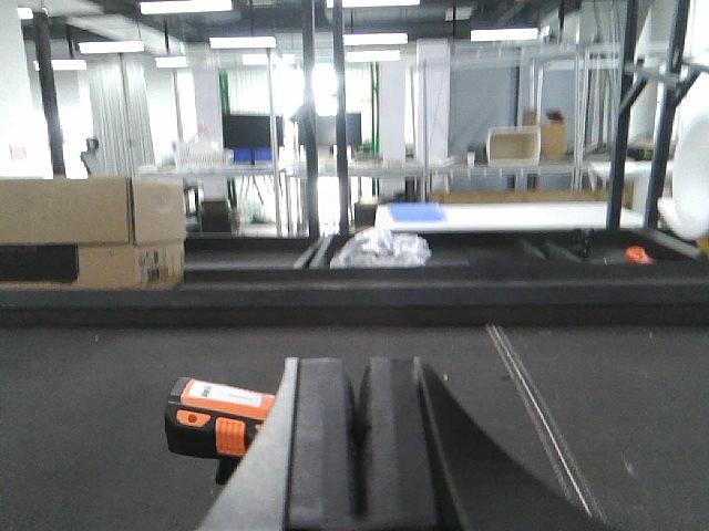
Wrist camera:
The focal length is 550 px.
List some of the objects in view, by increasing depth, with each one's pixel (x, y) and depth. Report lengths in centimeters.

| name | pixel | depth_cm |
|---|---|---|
| orange and black scanner | [203, 419] | 40.7 |
| cardboard box | [113, 211] | 104.8 |
| cardboard box | [151, 266] | 114.3 |
| clear plastic bag | [372, 247] | 177.0 |

